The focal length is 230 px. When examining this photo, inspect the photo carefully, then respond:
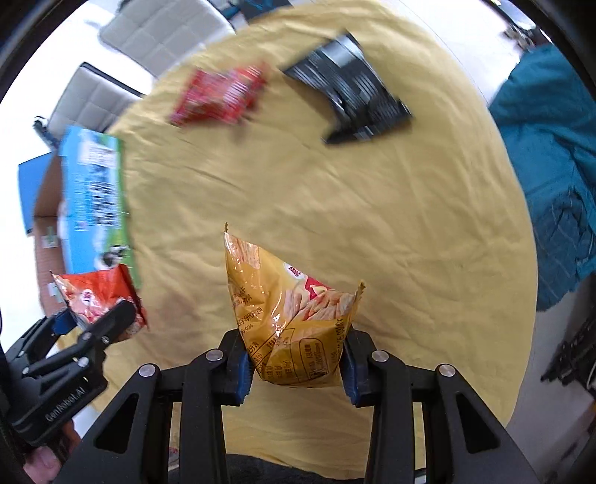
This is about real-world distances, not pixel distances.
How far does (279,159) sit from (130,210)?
247 mm

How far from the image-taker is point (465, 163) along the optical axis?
0.513 ft

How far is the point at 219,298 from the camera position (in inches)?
9.49

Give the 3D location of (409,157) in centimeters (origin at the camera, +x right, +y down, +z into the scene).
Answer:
(10.0, -8.5, 17.2)

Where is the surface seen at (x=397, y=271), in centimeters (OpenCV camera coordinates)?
(8.7, 1.6, 18.3)

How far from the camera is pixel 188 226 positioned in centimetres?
25.1

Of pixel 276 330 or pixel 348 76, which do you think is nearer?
pixel 276 330

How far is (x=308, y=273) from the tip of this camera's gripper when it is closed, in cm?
8.0

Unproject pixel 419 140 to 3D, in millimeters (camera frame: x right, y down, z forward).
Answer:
(111, -101, 167)

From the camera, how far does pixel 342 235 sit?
19.6cm

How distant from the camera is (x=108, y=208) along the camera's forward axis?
0.870 ft

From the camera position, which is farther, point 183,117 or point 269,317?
point 183,117

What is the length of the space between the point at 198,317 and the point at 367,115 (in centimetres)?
28.4

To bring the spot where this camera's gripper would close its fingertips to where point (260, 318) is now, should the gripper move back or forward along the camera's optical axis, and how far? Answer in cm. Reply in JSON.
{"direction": "back", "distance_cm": 4.5}

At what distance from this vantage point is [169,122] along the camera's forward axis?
251 mm

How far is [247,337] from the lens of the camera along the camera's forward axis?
8.3cm

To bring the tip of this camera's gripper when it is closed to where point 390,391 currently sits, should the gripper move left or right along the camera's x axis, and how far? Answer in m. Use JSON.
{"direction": "right", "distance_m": 0.027}

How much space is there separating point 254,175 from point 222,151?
0.06 meters

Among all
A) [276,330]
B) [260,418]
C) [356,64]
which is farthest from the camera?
[260,418]

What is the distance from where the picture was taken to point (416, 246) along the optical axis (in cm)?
17.7

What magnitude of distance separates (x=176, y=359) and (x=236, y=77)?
377 millimetres

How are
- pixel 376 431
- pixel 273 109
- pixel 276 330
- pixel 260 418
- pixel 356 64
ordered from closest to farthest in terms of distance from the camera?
pixel 376 431, pixel 276 330, pixel 356 64, pixel 273 109, pixel 260 418

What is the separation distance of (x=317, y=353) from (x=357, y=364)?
15 mm

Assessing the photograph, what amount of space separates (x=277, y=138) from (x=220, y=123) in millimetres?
84

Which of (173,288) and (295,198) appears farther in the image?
(173,288)

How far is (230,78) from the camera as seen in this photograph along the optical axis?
0.672ft

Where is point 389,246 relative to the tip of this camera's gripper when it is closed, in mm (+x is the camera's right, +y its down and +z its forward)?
(79, -42, 54)
